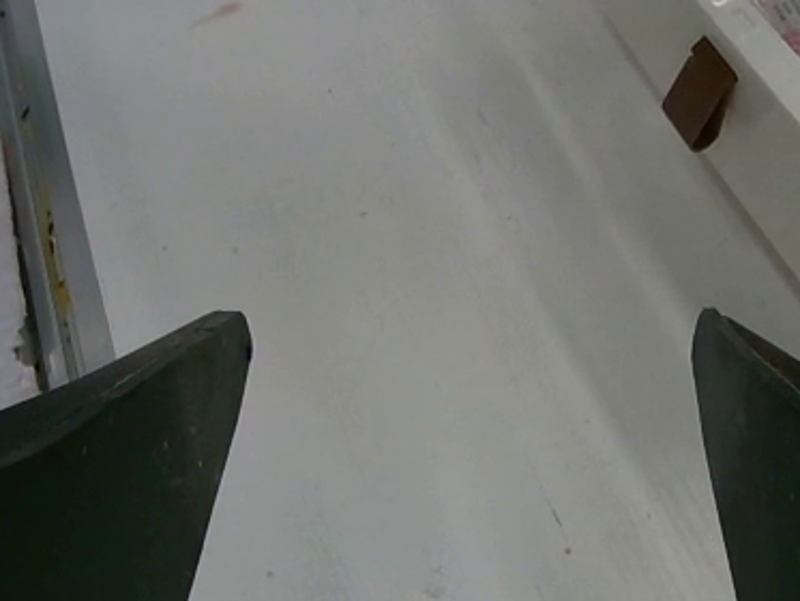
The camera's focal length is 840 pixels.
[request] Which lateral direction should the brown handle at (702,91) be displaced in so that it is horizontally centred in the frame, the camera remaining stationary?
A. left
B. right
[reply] A. left
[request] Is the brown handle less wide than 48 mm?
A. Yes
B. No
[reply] A. Yes
